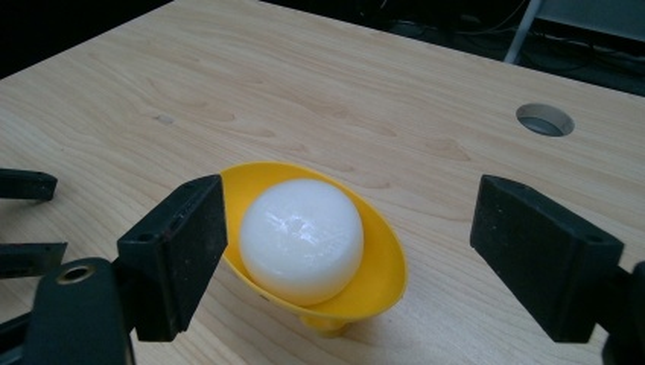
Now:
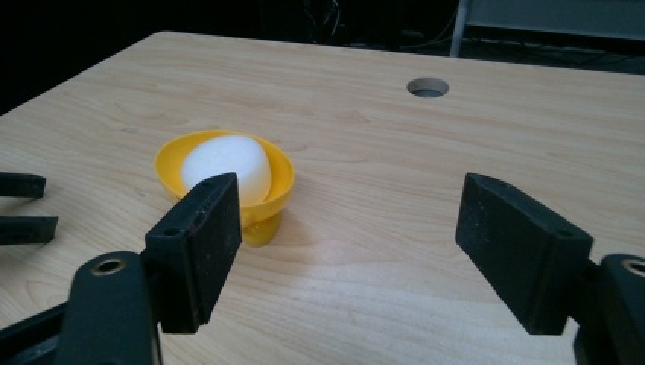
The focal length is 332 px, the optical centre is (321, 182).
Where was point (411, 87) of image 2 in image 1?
[518, 114]
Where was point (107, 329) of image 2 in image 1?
on the gripper
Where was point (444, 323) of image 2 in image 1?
out of view
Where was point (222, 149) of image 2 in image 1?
[302, 207]
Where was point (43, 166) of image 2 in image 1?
[56, 154]
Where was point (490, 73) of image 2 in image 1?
[628, 111]
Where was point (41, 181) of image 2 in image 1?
[52, 182]
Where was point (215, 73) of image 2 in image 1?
[270, 55]
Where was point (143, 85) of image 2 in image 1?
[183, 59]
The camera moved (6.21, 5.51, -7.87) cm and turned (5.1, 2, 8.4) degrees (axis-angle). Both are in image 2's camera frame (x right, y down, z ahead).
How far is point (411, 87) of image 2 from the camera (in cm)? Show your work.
Match in image 1: (518, 114)
Lens distortion: small
With the camera's turn undone = (518, 114) rotated by (-5.1, -2, -8.4) degrees = (490, 119)
Shift in x = 490 - 411 = 79 px
Pixels from centre = 490 - 321 = 169 px
Depth = (focal length · move right - pixels from centre · move ahead) / shift = (332 · 6.21 - 169 · (-7.87)) / 79 = (2061.72 - (-1330.03)) / 79 = 3391.75 / 79 = 42.9 cm
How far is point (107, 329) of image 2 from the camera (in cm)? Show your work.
Match in image 1: it moves with the camera, so can't triangulate
Depth ≈ 4.8 cm
